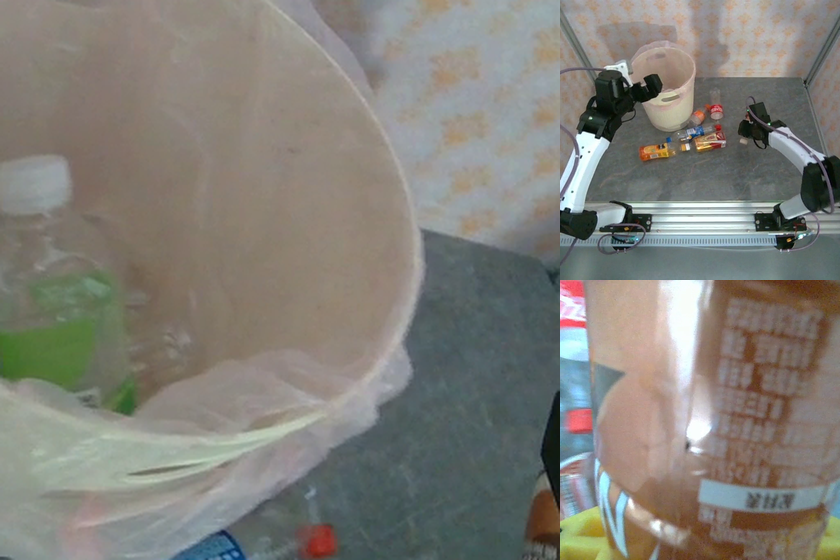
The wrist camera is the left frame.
Prompt: Would you say the thin liner at [357, 390] is left or right of the gripper?
Response: Right.

Prompt: From the fingertips, how far forward (along the gripper axis) is the thin liner at [357, 390]?
Response: About 10.1 centimeters.

Prompt: Please report the distance between the fingertips and the green-label bottle at [46, 325].
Response: About 19.7 centimeters.

